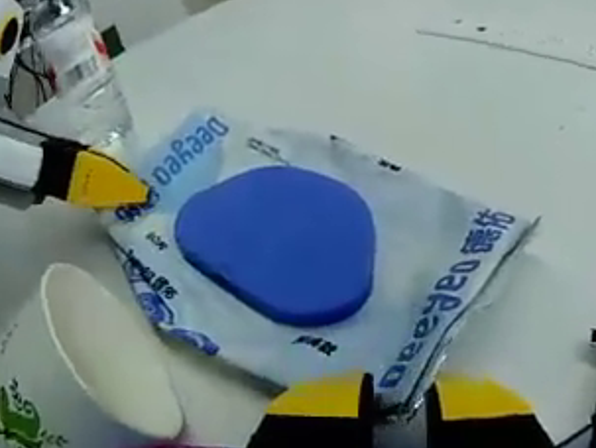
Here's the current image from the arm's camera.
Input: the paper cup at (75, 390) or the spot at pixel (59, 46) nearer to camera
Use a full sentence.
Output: Comparing the paper cup at (75, 390) and the spot at pixel (59, 46), the smaller distance from the camera belongs to the paper cup at (75, 390).
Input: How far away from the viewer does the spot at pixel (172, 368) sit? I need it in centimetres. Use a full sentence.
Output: The depth of the spot at pixel (172, 368) is 16.8 centimeters.
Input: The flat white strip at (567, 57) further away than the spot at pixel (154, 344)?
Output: Yes.
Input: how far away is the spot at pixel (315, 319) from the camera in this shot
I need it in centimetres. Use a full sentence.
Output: The estimated depth of the spot at pixel (315, 319) from the camera is 15.8 centimeters.
